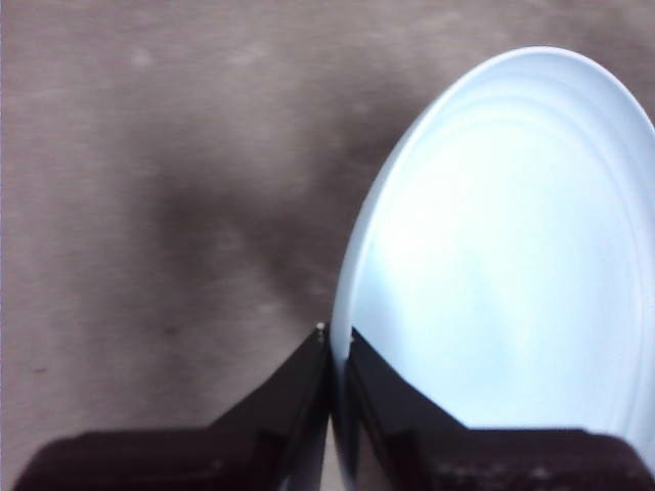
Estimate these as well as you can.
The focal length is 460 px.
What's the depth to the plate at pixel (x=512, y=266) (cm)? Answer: Approx. 19.3 centimeters.
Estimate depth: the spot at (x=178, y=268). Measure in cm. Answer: Approx. 29.3 centimeters.
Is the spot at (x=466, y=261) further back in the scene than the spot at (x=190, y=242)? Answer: No.
